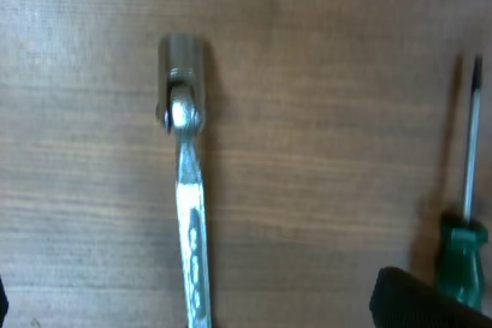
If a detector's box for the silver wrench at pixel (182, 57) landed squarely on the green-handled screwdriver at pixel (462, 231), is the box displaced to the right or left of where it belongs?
Right
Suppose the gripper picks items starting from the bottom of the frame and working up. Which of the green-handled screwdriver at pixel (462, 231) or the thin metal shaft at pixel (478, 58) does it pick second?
The thin metal shaft
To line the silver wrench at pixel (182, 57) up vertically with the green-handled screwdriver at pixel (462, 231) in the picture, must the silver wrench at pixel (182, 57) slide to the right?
Yes
